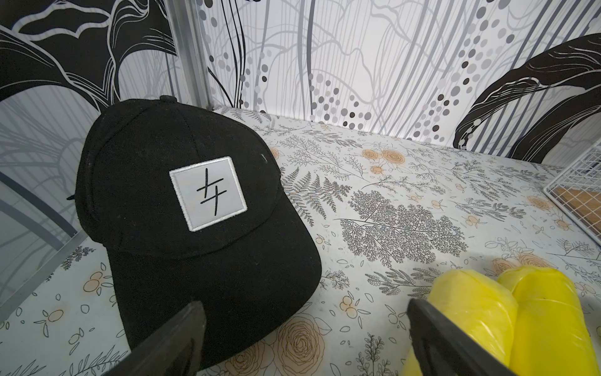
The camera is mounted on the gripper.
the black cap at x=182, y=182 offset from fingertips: Left: 98 mm, then up: 16 mm, then forward: 91 mm
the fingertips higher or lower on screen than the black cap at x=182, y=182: Lower
